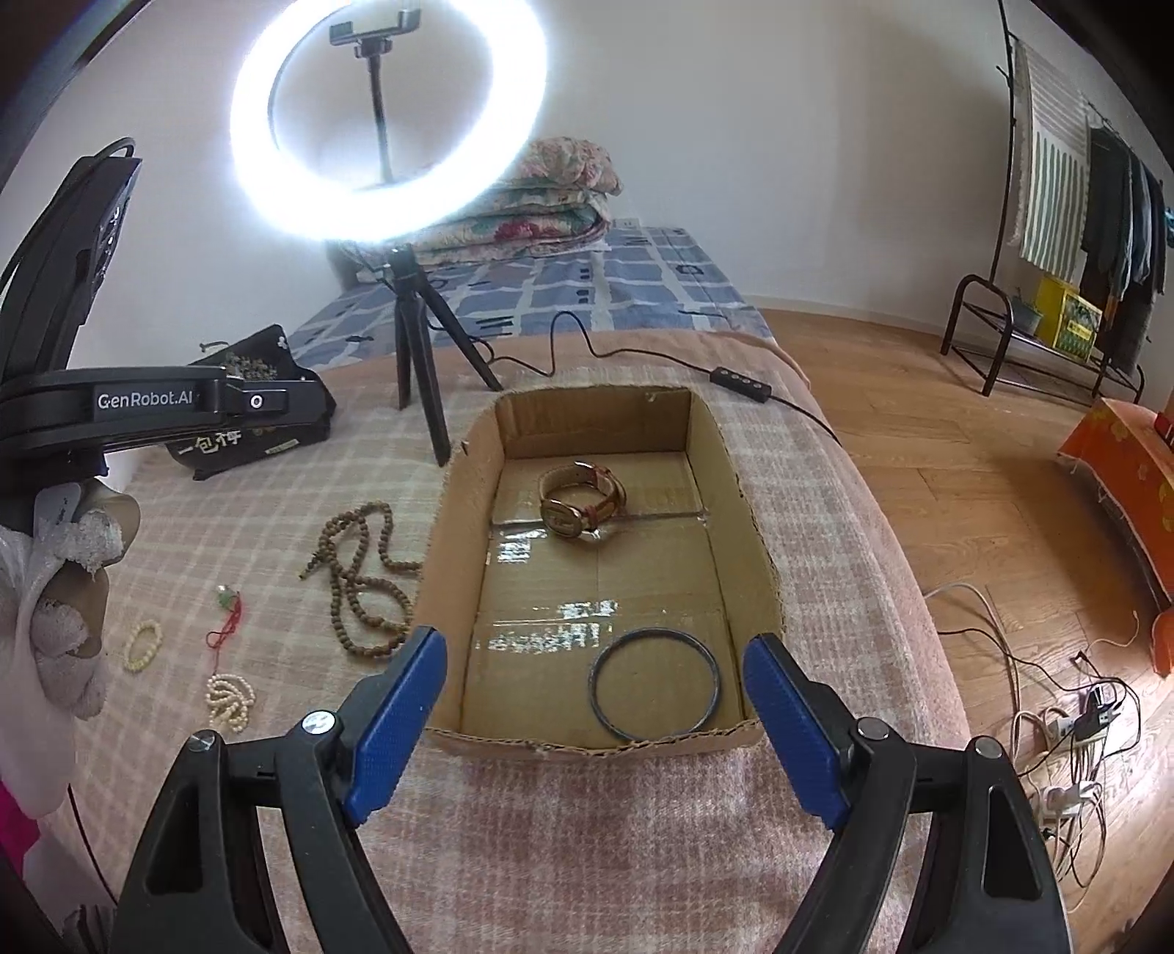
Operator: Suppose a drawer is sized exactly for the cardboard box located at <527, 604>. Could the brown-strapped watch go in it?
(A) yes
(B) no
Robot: A
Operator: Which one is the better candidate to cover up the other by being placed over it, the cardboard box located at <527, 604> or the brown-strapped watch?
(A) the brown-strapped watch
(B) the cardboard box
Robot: B
